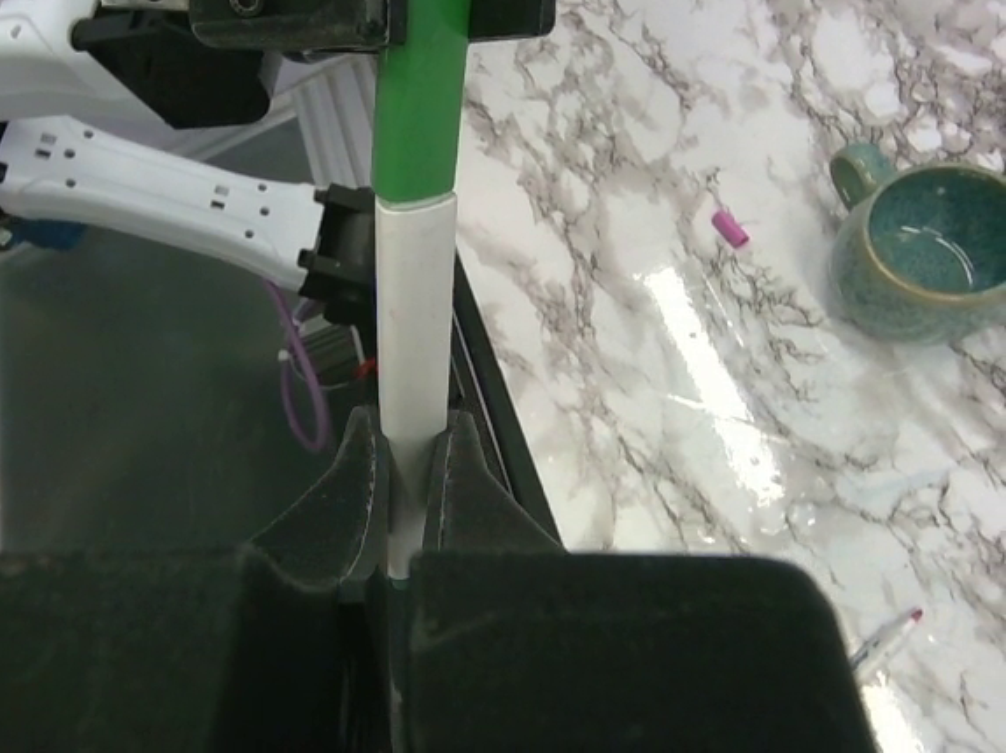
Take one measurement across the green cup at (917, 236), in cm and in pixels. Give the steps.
True span ≈ 10.7 cm
Endpoints: (917, 168), (917, 340)
Span in pixels = 340 − 168 = 172 px
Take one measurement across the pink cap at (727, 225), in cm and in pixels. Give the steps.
True span ≈ 3.5 cm
Endpoints: (714, 212), (746, 244)
Span in pixels = √((746 − 714)² + (244 − 212)²) = 45 px
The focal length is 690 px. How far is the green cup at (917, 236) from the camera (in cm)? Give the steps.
Depth = focal length × true span / span in pixels = 690 × 10.7 / 172 = 42.9 cm
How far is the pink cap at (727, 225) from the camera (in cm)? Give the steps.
Depth = focal length × true span / span in pixels = 690 × 3.5 / 45 = 53.7 cm
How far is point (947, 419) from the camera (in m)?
0.442
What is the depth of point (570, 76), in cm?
61.7
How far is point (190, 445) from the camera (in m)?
0.617
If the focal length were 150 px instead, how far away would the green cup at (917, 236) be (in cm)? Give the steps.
Depth = focal length × true span / span in pixels = 150 × 10.7 / 172 = 9.3 cm
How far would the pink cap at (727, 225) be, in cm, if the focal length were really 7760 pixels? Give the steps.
Depth = focal length × true span / span in pixels = 7760 × 3.5 / 45 = 603.6 cm
